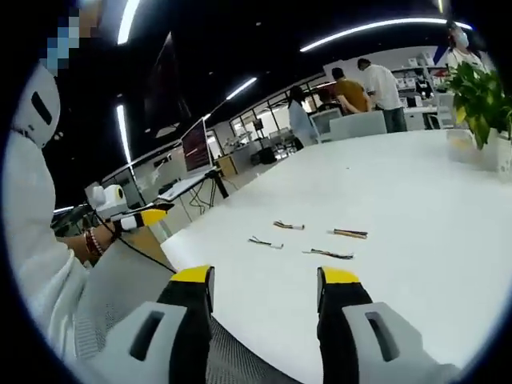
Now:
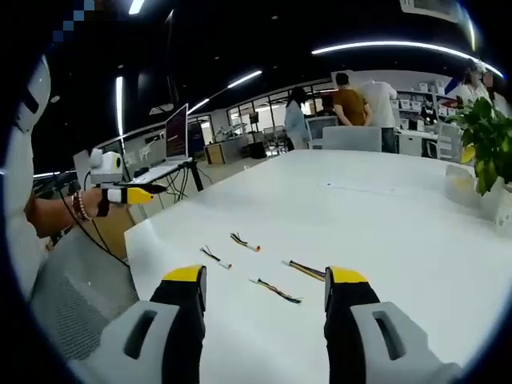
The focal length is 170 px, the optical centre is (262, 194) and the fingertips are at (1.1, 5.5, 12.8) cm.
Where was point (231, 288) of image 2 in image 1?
[287, 261]
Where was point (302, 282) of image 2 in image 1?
[350, 242]
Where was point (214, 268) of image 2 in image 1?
[265, 251]
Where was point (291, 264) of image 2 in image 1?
[336, 232]
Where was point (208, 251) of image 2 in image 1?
[256, 240]
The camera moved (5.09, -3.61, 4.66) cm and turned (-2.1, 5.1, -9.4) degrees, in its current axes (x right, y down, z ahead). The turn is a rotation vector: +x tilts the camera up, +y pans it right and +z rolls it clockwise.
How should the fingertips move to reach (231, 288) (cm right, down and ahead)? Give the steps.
Match in image 1: (287, 261)
Lens distortion: too large to triangulate
Depth ~ 23.3 cm
Right of the camera ~ -4.8 cm
Down from the camera ~ 14.8 cm
Offset = (right, down, depth) - fingertips = (-4.8, 14.8, 23.3) - (1.1, 5.5, 12.8) = (-5.9, 9.3, 10.5) cm
Between the fingers? no
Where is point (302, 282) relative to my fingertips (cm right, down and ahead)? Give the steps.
Match in image 1: (350, 242)
Lens distortion: large, but it mostly cancels out here
With the camera's turn undone = (350, 242) rotated by (2.1, -5.1, 9.4) degrees = (323, 245)
Shift in y = 245 - 282 = -37 px
Pixels from centre = 245 - 194 = 51 px
Depth = (focal length * move down - pixels from centre * move ahead) / shift = (170 * (-3.61) - 51 * 4.66) / (-37) = (-613.7 - 237.66) / (-37) = -851.36 / (-37) = 23.0 cm
Right of the camera ~ 6.1 cm
Down from the camera ~ 13.5 cm
Offset = (right, down, depth) - fingertips = (6.1, 13.5, 23.0) - (1.1, 5.5, 12.8) = (5.0, 8.0, 10.2) cm
Between the fingers? no
